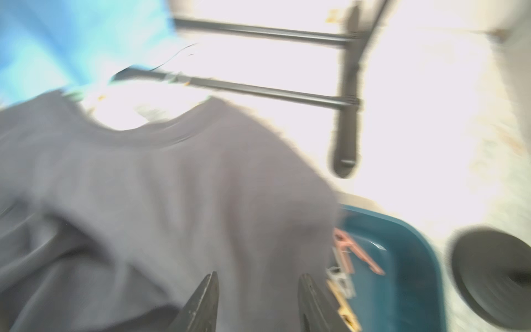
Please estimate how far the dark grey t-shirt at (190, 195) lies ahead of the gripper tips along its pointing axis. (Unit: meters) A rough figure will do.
~0.08 m
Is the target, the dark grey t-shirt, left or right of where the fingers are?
left
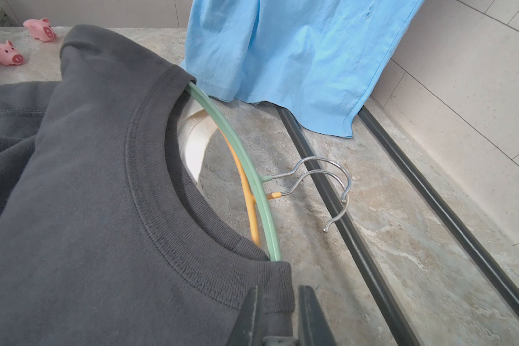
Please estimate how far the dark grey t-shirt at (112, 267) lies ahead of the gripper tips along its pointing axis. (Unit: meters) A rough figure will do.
~0.02 m
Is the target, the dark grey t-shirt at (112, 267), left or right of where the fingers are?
left
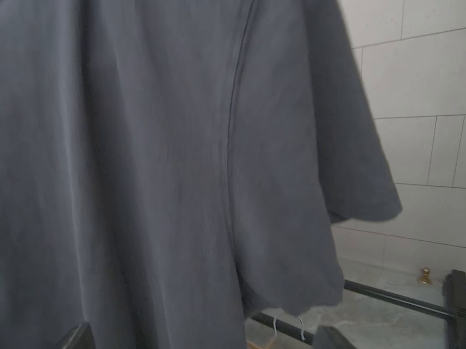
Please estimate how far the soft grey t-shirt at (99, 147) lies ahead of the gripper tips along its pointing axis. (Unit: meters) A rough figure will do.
~0.08 m
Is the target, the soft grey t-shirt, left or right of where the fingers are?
left
